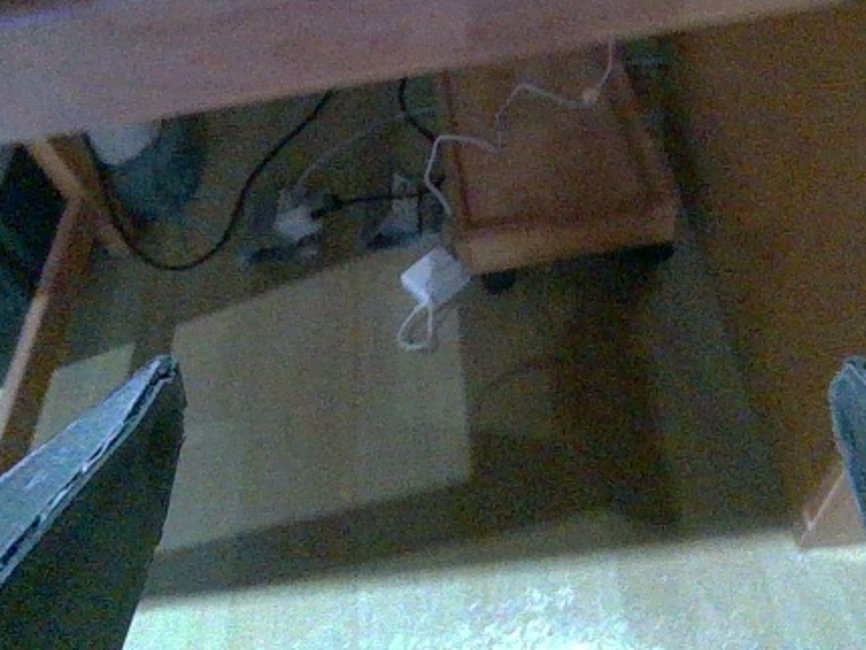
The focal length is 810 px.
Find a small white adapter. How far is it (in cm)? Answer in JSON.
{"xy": [435, 279], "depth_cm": 106.1}
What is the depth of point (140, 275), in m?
1.164
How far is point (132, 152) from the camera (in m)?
1.139
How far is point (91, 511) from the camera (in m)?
0.077
